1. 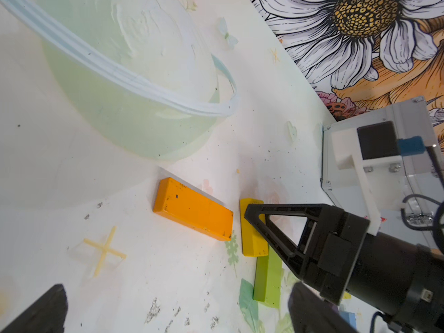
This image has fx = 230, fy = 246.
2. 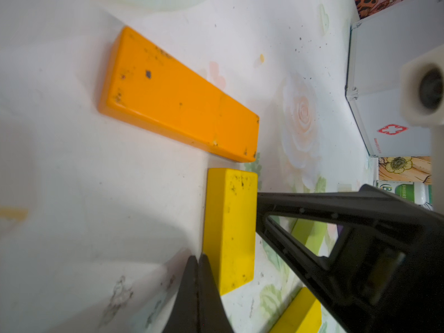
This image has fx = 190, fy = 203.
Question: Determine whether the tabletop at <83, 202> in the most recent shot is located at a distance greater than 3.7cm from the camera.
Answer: yes

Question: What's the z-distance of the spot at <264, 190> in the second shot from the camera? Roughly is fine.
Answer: approximately 15cm

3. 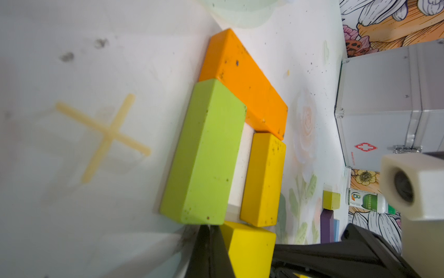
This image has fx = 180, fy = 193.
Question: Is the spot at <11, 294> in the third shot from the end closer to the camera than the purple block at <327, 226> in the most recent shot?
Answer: yes

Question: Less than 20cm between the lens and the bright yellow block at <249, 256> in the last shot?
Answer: yes

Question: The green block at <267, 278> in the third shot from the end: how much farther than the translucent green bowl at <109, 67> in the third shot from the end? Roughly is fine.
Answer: approximately 8cm

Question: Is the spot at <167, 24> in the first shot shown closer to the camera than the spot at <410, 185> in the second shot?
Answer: yes

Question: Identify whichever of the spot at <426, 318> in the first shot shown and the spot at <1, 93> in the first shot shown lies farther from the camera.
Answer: the spot at <426, 318> in the first shot shown

